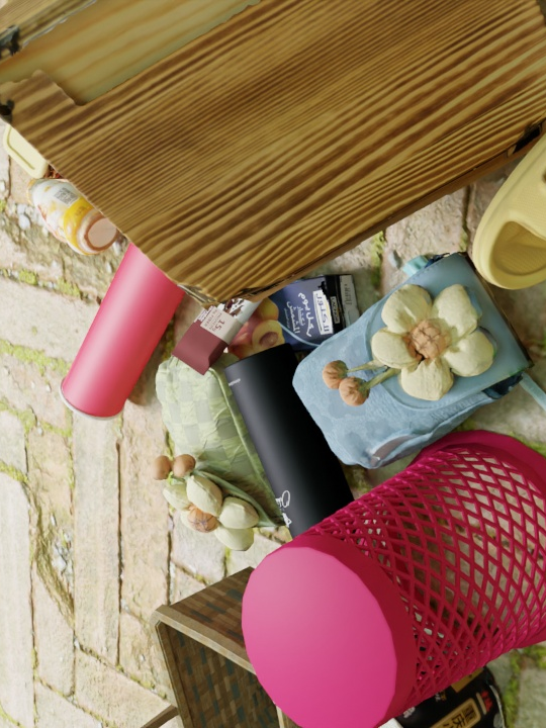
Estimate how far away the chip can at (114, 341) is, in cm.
92.1
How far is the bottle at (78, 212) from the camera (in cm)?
95.4
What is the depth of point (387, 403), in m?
0.65
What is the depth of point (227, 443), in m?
0.78
